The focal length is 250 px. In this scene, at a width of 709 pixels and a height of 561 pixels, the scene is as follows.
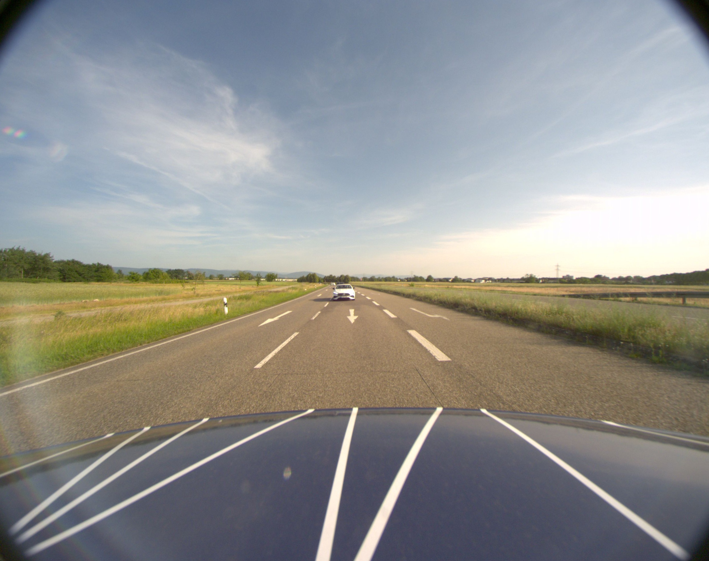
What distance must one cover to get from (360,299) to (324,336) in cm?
1525

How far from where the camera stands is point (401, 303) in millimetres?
17912

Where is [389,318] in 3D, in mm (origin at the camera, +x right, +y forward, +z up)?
(1497, 11048, -1553)

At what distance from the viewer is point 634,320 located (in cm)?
553

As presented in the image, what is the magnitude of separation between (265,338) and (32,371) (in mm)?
4584

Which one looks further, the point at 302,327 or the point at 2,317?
the point at 2,317

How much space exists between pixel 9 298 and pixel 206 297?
1637 cm

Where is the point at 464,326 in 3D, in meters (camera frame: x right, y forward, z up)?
(3.81, 8.71, -1.51)

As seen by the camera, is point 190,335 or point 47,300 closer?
point 190,335

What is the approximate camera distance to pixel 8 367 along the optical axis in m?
5.70

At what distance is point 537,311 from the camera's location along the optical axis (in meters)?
8.83

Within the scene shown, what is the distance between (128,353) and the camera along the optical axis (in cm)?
646

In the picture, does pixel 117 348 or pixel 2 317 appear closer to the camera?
pixel 117 348

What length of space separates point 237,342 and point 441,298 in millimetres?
12890

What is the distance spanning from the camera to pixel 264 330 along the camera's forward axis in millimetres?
9158

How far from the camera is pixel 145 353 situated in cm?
662

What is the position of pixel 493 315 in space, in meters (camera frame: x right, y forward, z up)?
(5.45, 9.86, -1.29)

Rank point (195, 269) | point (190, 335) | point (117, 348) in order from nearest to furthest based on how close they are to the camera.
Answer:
point (117, 348)
point (190, 335)
point (195, 269)

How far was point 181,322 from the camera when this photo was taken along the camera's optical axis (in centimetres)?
1178

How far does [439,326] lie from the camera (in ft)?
28.9

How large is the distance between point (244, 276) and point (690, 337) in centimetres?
6006

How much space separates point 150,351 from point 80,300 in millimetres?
33857

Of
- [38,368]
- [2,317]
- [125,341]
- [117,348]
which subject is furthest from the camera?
[2,317]
